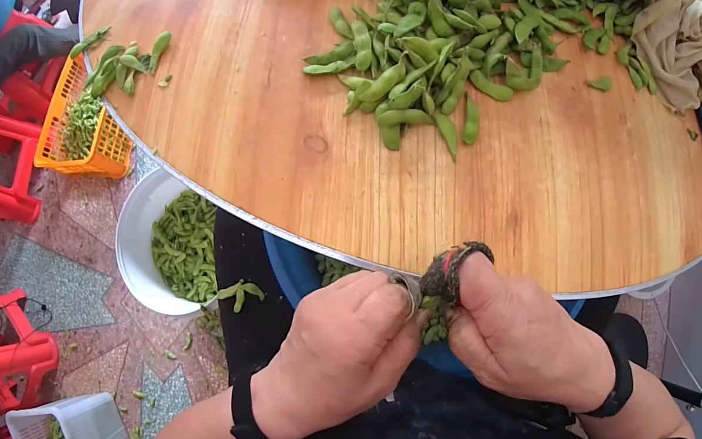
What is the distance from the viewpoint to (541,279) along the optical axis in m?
0.256

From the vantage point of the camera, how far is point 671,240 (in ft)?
0.858

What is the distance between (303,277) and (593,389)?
299mm

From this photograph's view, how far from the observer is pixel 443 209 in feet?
0.868

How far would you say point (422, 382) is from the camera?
0.310 m

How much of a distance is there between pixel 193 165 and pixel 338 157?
117 millimetres

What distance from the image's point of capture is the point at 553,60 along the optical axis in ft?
0.914

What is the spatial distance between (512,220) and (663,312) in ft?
4.343

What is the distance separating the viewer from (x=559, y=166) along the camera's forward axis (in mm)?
270

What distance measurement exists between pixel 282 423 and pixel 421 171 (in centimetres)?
20.4

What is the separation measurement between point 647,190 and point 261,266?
437mm

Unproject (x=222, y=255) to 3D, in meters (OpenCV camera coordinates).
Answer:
(-0.169, 0.043, 0.451)

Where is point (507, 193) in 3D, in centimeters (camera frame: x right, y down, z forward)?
(12.2, -2.3, 26.6)

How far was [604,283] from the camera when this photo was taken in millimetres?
255

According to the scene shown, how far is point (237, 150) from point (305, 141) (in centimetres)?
5.5

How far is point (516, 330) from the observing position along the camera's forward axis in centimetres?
17.3

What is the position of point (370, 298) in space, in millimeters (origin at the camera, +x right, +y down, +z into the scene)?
(11, 45, 201)

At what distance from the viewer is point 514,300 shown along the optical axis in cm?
18.0
